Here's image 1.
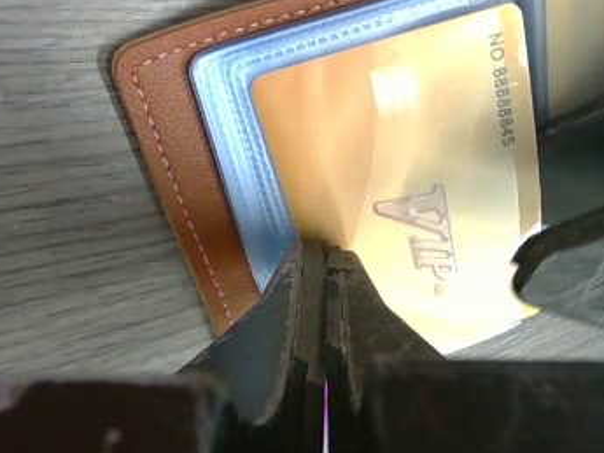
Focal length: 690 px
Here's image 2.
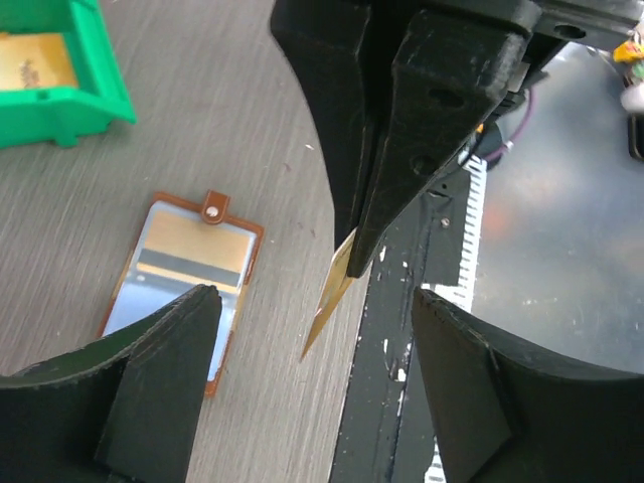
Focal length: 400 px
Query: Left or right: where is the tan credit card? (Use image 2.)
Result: left
